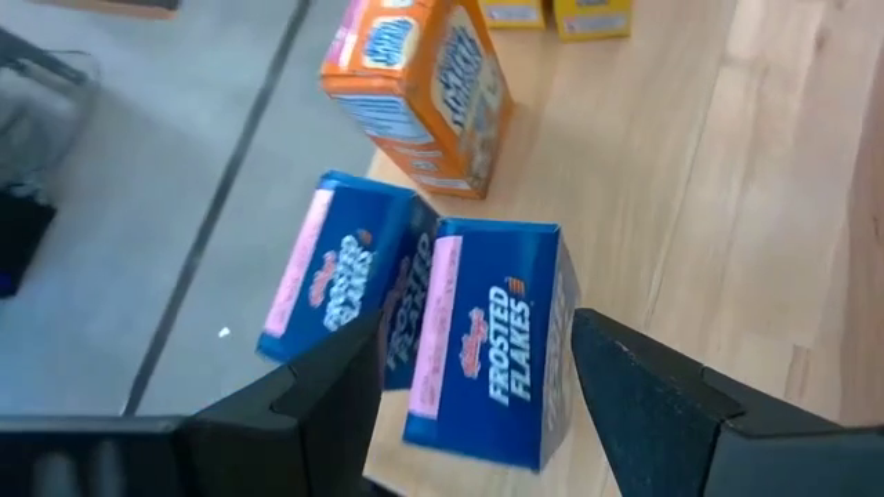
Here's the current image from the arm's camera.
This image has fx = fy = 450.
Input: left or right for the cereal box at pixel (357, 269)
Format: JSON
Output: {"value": "left"}
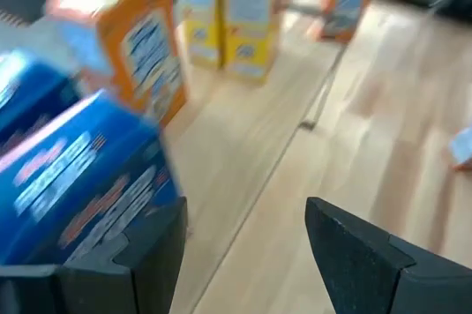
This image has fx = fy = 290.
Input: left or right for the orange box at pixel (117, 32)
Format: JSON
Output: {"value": "left"}
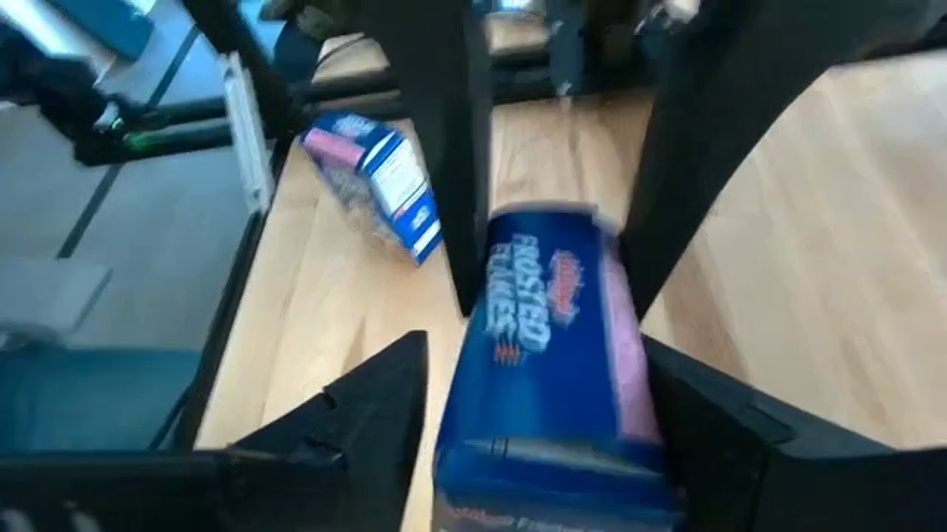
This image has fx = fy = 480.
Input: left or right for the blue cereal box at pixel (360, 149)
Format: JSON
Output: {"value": "left"}
